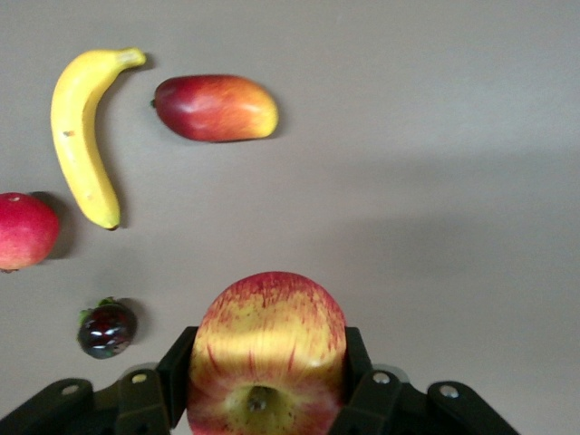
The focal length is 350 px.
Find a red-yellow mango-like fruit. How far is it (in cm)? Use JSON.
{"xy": [216, 107], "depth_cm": 33.2}
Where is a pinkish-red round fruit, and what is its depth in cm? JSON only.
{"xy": [23, 231], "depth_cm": 34.9}
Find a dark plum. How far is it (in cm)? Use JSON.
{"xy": [107, 327], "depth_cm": 38.3}
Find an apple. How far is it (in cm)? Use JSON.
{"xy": [266, 350], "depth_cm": 11.7}
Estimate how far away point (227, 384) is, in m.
0.119
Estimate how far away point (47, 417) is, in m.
0.092
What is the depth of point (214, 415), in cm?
12.3
